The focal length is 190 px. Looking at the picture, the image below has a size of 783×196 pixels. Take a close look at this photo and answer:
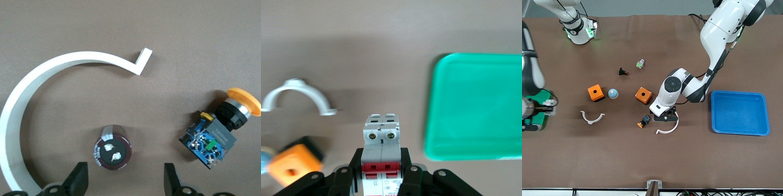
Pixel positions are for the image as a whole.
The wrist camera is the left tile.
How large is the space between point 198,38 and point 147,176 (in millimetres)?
155

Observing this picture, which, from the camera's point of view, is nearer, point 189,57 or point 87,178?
point 87,178

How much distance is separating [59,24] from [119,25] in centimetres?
5.8

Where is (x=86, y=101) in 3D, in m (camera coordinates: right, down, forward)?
(-0.044, 0.003, 0.193)

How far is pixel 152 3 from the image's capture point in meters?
0.198

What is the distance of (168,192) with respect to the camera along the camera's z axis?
13.1 centimetres

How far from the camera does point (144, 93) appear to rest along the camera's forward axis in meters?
0.198

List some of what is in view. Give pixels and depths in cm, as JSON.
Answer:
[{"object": "white clip", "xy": [18, 102], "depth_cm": 17.0}, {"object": "dark capacitor", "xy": [112, 147], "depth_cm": 15.0}]

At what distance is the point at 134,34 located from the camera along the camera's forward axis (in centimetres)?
19.6

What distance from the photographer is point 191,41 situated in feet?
0.660

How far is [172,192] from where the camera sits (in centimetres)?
11.8

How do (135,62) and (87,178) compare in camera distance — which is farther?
(135,62)

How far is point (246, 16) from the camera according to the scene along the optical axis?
20.5cm

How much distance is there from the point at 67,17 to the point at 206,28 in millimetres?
142

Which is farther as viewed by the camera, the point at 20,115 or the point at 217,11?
the point at 217,11

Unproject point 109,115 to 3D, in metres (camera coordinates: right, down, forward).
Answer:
(-0.021, 0.018, 0.195)

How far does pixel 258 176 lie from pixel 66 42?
25.3cm

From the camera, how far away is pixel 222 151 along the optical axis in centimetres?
17.5
